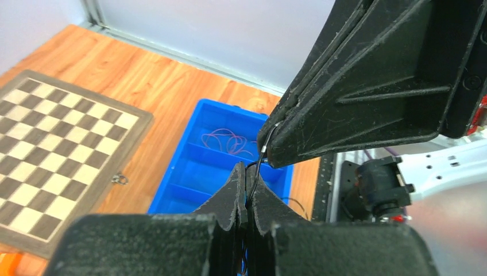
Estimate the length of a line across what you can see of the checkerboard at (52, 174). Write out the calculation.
True size ≈ 30.6 cm
Opposite edges: (27, 250), (81, 88)
Size in the image = √((81 - 27)² + (250 - 88)²) = 171 px
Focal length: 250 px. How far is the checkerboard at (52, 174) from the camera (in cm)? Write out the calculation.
Distance from the camera = focal length · true size / size in the image = 250 · 30.6 / 171 = 44.7 cm
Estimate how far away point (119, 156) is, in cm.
44.9
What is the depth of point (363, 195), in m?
0.40
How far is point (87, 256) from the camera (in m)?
0.03
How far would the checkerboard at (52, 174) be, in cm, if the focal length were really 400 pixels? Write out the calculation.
Distance from the camera = focal length · true size / size in the image = 400 · 30.6 / 171 = 71.6 cm
